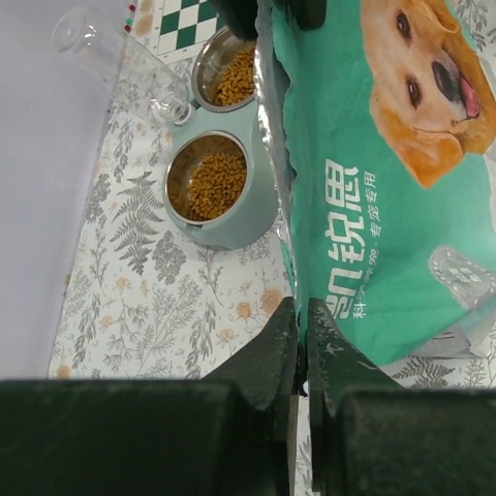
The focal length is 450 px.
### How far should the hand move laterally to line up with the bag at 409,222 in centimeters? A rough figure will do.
For the bag at 409,222: 5 cm to the right.

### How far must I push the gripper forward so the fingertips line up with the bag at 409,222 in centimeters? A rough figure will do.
6 cm or so.

